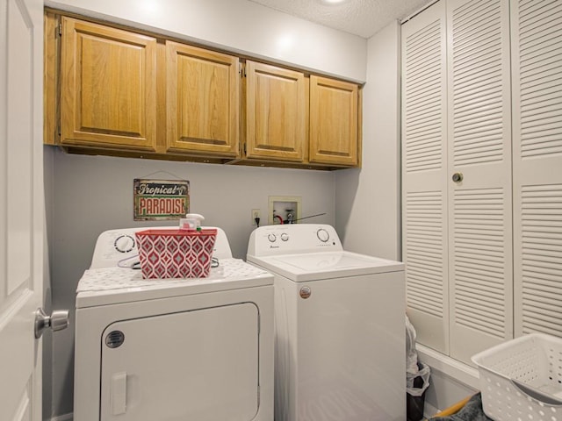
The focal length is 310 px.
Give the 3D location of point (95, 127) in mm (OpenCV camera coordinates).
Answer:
(-914, -408, 1550)

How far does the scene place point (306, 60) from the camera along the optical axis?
2088 mm

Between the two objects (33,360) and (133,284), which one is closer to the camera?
(33,360)

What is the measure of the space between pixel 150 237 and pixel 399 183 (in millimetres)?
1584

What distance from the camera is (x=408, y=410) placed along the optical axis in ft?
6.07

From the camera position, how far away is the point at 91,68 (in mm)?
1536

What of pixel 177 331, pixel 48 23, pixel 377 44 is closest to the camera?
pixel 177 331

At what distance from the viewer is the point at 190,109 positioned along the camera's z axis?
176 centimetres

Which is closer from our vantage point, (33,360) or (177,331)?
(33,360)

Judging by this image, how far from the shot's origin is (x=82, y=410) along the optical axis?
3.48ft

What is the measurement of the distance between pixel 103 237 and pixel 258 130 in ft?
3.50

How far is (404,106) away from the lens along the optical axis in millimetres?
2096

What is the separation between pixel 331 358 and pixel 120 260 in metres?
1.17

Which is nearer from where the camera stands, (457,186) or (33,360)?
(33,360)

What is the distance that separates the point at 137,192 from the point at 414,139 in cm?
178

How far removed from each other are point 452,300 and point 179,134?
1792 mm

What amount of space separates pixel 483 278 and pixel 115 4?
2.33m

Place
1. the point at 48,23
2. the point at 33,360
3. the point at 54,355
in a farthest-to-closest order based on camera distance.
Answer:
the point at 54,355 → the point at 48,23 → the point at 33,360

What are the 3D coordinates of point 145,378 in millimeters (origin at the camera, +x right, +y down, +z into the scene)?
(-491, 609, 1140)

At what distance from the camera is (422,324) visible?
1.96 meters

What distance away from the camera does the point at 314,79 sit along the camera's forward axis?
2.15m

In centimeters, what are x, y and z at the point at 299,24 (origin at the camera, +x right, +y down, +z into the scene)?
(12, -123, 208)
